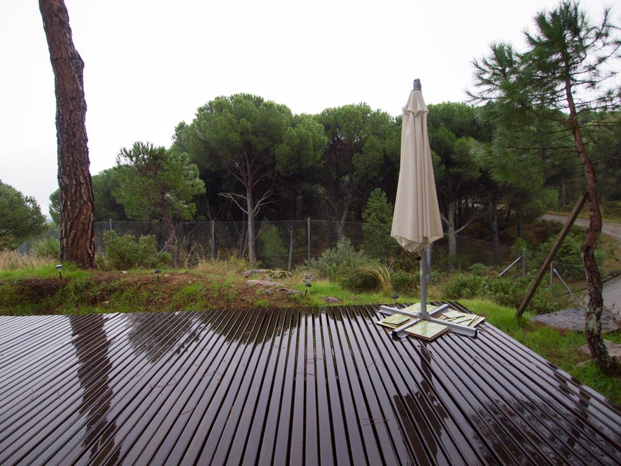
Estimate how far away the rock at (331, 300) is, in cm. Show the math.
Endpoints: (322, 299), (340, 300)
Real size ≈ 23.9 cm
Apparent size = sqrt((340 - 322)^2 + (300 - 299)^2) = 18 px
Focal length ≈ 320 px
Distance = focal length * real size / apparent size = 320 * 23.9 / 18 = 424.9 cm
